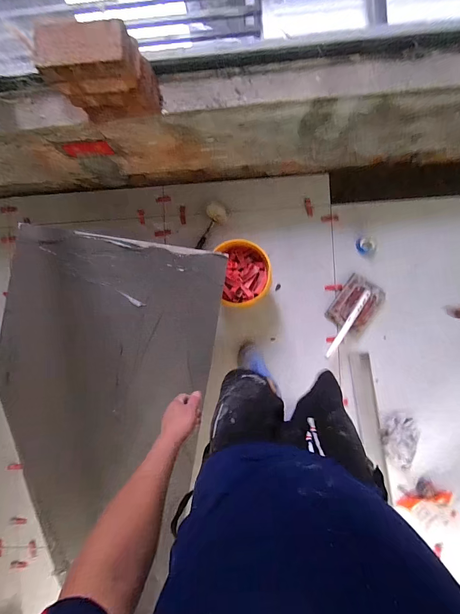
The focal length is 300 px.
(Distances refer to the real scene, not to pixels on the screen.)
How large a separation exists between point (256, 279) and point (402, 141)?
74.0 cm

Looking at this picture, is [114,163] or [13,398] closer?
[13,398]

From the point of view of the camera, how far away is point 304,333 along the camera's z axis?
134.5 centimetres

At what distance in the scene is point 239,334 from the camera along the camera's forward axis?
4.435 ft

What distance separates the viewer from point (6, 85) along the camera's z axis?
0.909m

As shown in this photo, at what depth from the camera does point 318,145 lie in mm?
1092

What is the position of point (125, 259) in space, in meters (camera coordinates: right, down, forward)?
(-0.348, -0.158, 1.013)

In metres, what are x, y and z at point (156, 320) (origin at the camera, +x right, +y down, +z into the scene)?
(-0.245, 0.045, 1.012)

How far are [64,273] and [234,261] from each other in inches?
23.36

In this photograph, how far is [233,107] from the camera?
2.917 ft

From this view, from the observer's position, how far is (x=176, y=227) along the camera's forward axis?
1375mm

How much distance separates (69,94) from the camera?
2.612 ft

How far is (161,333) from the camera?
100.8 centimetres

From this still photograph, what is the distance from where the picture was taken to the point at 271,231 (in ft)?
4.545

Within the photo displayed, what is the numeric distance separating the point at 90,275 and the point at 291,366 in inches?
34.93

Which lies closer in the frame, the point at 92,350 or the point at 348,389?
the point at 92,350

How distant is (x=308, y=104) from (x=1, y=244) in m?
1.494

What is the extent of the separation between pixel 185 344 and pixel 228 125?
70.7 cm

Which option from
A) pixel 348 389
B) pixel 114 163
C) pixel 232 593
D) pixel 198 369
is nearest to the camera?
pixel 232 593

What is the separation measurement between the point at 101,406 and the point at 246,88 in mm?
1081

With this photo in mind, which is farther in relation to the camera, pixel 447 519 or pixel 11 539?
pixel 11 539

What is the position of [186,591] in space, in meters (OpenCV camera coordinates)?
(-0.046, 0.301, 0.320)

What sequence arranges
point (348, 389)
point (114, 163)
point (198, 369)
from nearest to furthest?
point (198, 369), point (114, 163), point (348, 389)
